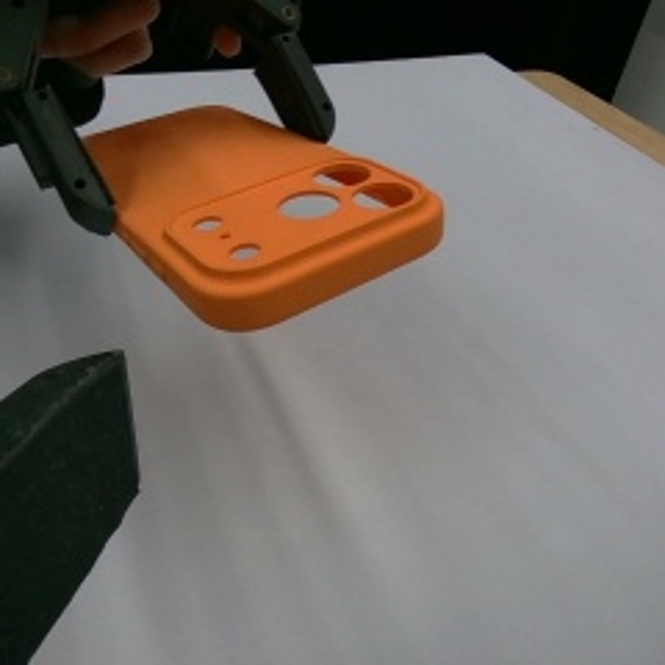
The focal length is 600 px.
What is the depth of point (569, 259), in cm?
37.6
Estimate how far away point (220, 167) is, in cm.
19.0
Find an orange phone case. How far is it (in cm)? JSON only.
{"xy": [264, 217], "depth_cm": 16.0}
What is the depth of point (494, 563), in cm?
22.0
